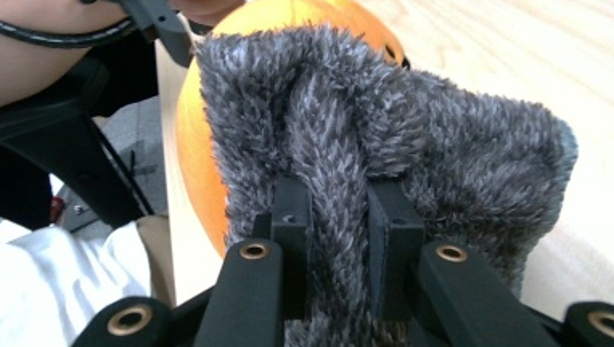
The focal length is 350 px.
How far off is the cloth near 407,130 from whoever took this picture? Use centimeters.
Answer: 8.7 centimeters
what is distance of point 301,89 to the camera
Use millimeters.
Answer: 86 millimeters
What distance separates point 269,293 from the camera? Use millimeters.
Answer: 58 millimeters
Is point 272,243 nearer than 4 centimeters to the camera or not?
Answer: no
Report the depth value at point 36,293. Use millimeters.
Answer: 288 millimeters
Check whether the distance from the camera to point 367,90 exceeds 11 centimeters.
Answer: no
